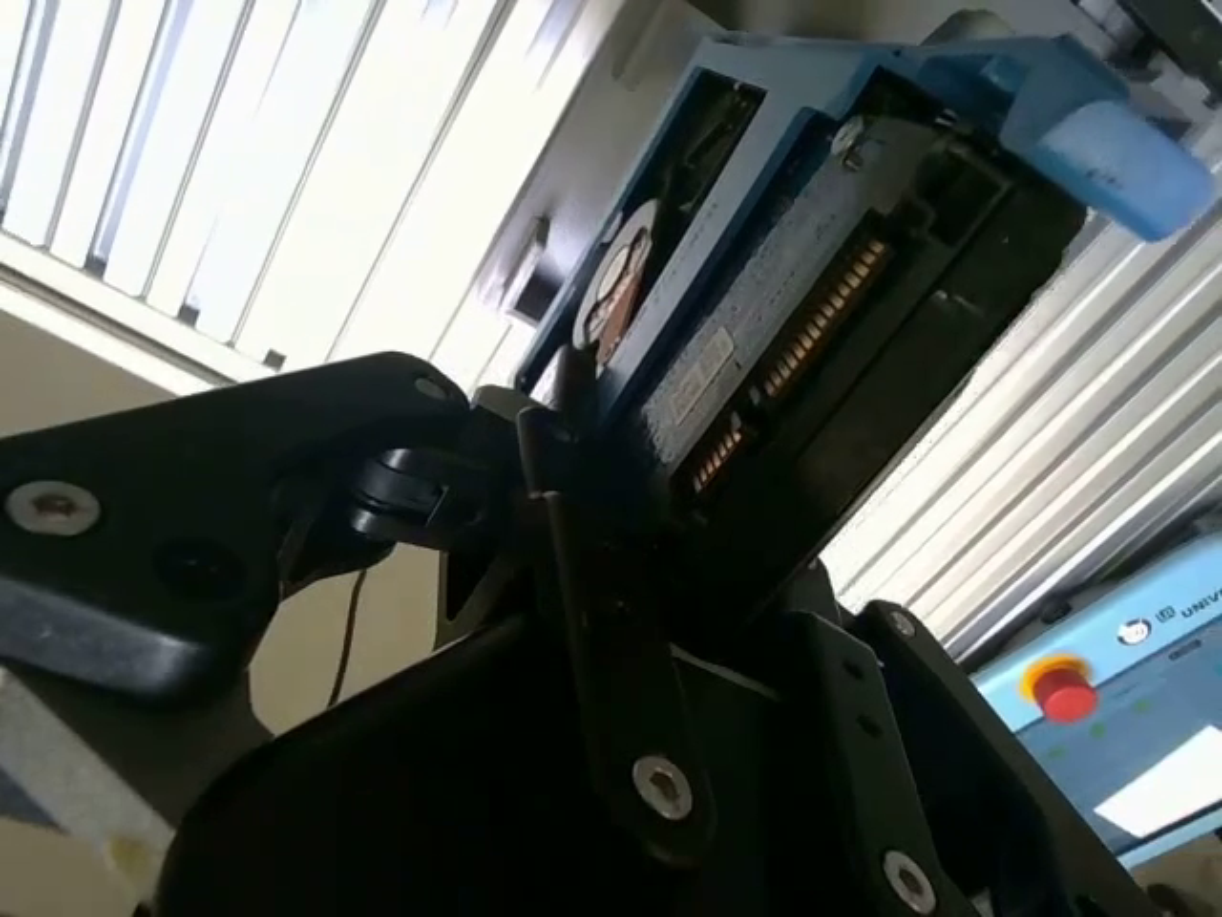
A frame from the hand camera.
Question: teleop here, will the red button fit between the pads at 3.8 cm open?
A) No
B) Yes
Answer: B

